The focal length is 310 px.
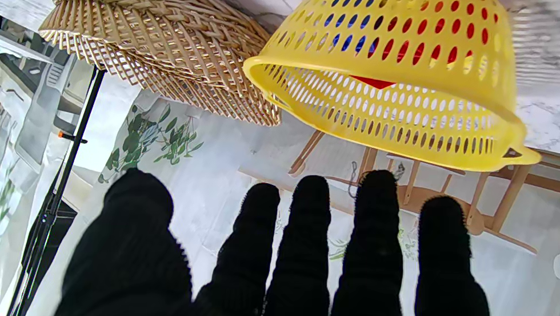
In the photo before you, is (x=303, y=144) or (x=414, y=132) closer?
(x=414, y=132)

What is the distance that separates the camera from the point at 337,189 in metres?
0.713

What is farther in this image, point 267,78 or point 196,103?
point 196,103

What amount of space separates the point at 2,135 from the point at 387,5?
2352 mm

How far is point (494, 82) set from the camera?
130 millimetres

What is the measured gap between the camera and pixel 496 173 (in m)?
0.600

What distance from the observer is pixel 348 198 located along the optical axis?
69.4 centimetres

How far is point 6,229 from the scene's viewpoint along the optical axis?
1506 millimetres

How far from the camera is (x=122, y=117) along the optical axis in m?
1.188

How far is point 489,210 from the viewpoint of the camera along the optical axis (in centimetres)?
58.6

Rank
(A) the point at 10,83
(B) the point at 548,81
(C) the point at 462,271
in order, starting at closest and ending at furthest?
(C) the point at 462,271
(B) the point at 548,81
(A) the point at 10,83

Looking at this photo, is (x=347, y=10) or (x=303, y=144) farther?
(x=303, y=144)

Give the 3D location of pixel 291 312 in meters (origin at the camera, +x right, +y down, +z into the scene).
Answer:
(0.004, 0.050, 0.101)

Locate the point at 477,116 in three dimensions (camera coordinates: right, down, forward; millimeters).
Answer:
(151, -32, 235)

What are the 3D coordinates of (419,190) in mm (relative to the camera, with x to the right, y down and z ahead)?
(291, 67, 641)

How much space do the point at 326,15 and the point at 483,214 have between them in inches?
23.13

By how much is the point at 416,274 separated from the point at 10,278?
169.2 centimetres

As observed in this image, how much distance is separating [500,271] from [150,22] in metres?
0.668

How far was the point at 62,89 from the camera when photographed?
1516 millimetres

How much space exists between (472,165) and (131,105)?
1.154m

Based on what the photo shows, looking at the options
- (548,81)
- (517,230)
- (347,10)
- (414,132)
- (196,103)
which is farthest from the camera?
(517,230)

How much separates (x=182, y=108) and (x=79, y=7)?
739 millimetres

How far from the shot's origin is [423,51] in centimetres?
13.5
